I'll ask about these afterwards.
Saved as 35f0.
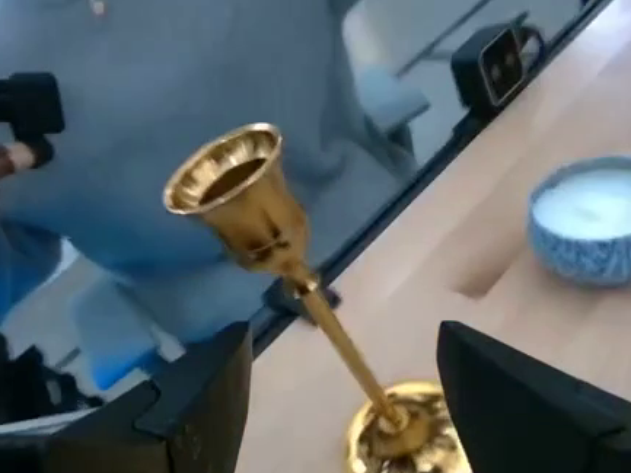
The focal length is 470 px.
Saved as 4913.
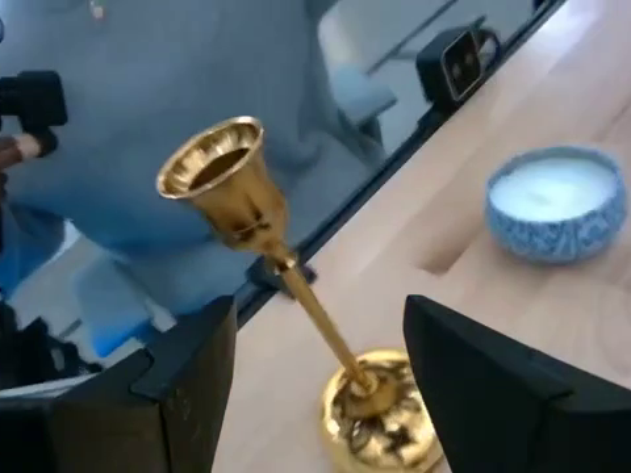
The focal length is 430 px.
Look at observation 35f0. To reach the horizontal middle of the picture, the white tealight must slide left.
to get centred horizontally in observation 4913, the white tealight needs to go left.
